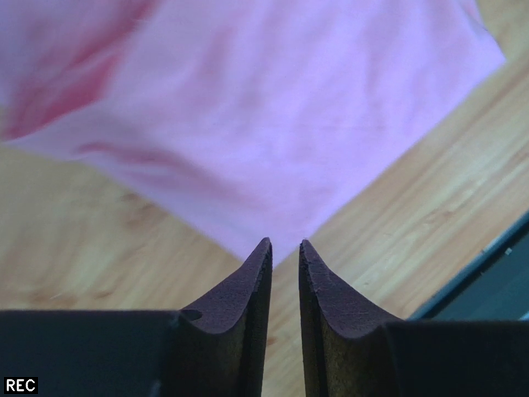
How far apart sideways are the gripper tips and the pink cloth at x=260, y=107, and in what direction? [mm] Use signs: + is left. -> 13
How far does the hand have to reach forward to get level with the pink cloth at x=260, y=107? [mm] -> 72
